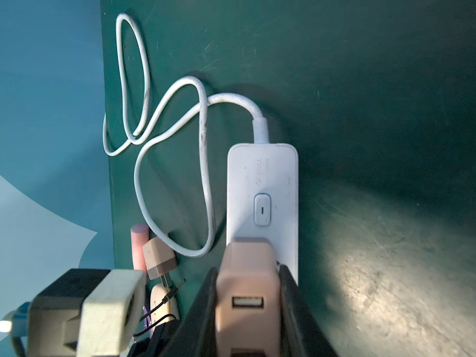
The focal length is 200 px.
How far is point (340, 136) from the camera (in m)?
0.123
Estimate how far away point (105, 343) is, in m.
0.076
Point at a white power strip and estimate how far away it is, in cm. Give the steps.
Pixel: (262, 203)
Opposite edges: (227, 213), (297, 213)
Size in the image = 297 - 227 = 70 px
Real size ≈ 3.8 cm
Distance = focal length × real size / size in the image = 200 × 3.8 / 70 = 10.9 cm
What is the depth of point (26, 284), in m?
0.408
